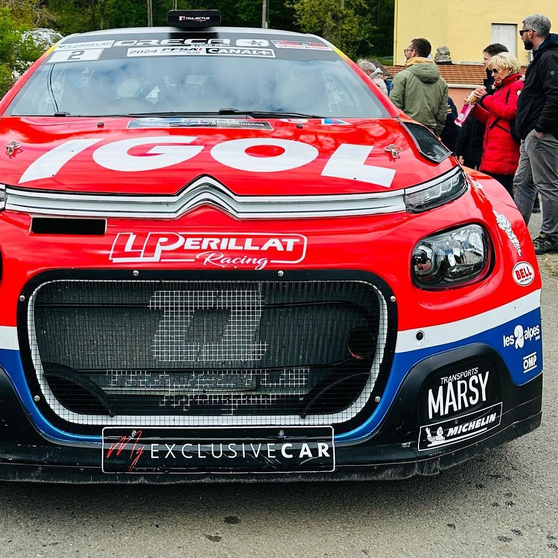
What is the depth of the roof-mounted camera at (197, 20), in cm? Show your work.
Opposite edges: (167, 20), (221, 20)
Real size ≈ 29.9 cm
Size in the image = 221 − 167 = 54 px
Focal length ≈ 920 px
Distance = focal length × real size ÷ size in the image = 920 × 29.9 ÷ 54 = 509.4 cm
